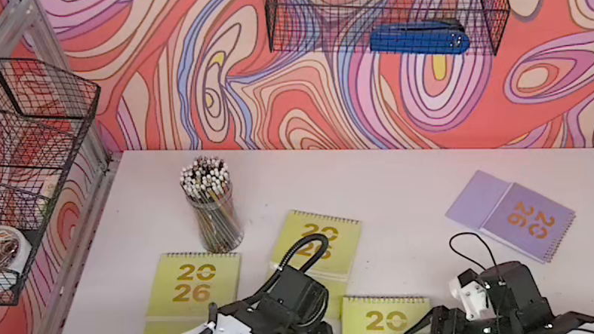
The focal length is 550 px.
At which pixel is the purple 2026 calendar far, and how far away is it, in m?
(512, 213), 1.108 m
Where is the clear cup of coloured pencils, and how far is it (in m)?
(207, 182), 0.927 m
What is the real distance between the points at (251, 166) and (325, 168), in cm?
16.7
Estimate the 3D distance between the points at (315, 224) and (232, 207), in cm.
17.5
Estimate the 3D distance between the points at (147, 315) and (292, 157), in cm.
47.2
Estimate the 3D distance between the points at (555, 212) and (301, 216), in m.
0.511
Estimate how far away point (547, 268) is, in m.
1.042
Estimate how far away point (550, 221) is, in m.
1.098
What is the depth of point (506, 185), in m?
1.155
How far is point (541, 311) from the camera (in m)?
0.719
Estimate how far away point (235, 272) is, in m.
1.019
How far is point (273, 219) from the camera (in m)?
1.114
